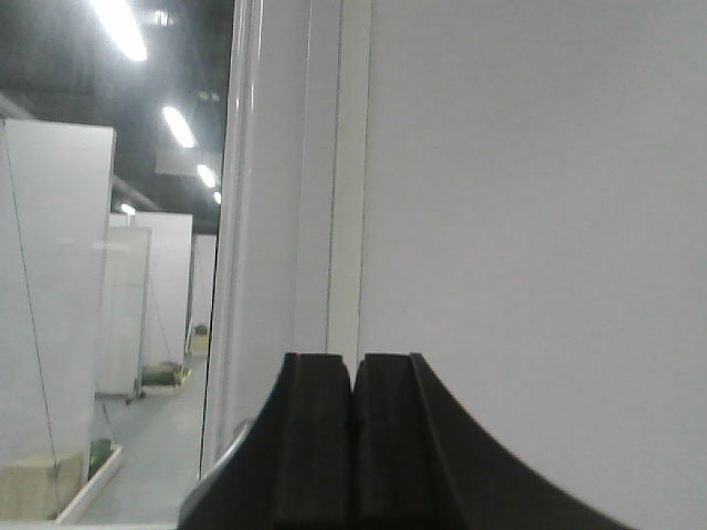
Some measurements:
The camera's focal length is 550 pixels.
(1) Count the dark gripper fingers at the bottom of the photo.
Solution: There are two gripper fingers.
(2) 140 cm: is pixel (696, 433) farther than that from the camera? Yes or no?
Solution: no
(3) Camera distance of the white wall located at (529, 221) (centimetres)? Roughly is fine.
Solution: 56
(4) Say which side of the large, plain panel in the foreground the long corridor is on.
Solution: The corridor is to the left of the large panel.
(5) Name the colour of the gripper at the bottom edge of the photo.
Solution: The gripper is black.
